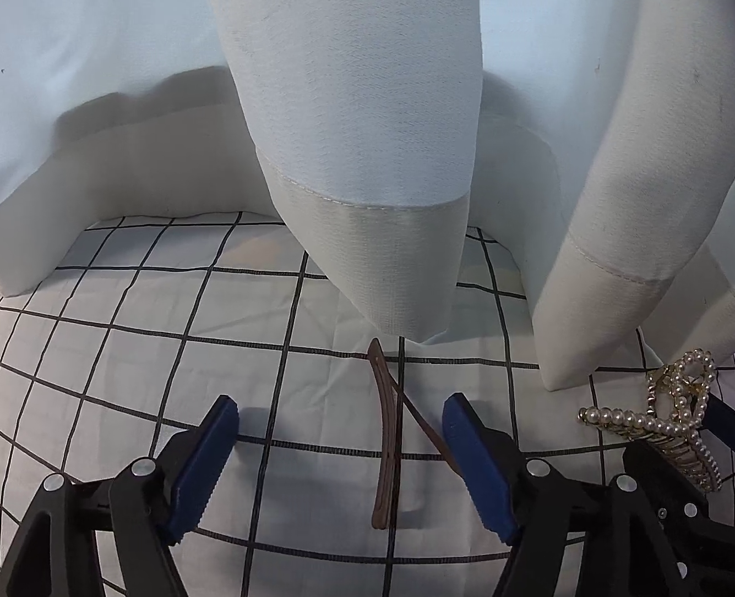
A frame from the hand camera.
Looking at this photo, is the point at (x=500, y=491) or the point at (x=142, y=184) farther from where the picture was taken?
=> the point at (x=142, y=184)
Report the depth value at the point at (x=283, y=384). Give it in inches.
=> approx. 4.3 in
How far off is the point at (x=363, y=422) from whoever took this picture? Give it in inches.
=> approx. 4.1 in
